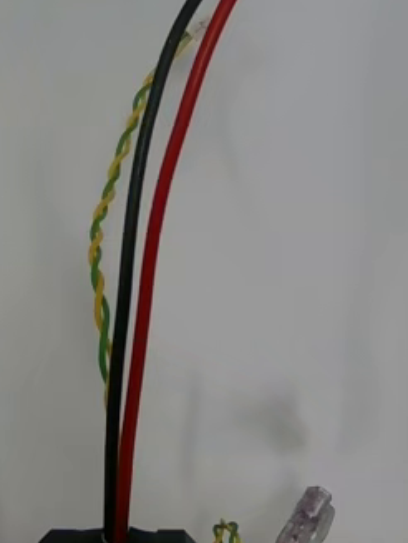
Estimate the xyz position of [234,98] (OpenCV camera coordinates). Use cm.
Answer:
(0.7, -4.1, 15.5)

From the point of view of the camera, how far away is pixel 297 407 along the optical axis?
0.18 meters

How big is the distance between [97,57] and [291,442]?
114 millimetres

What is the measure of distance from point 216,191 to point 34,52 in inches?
2.19

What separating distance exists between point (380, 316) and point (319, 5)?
7.8 centimetres

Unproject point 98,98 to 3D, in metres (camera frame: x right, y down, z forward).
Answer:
(-0.025, -0.042, 0.154)

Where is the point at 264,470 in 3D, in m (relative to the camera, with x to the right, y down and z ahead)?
(0.016, 0.055, 0.188)

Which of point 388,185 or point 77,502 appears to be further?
point 77,502

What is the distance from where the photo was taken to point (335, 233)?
167mm

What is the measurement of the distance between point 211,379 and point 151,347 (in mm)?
18

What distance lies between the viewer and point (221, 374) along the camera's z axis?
0.585ft

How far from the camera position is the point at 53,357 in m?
0.18

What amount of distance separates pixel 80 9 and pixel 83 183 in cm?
4.2

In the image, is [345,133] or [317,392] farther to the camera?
[317,392]

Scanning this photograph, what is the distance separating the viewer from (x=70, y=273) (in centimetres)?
16.8

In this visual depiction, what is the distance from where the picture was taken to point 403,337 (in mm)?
176

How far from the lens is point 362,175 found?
0.533 ft

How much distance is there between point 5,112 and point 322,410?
11.3 cm

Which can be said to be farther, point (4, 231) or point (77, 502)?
point (77, 502)

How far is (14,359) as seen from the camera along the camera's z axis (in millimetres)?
176

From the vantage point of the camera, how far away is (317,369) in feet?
0.58
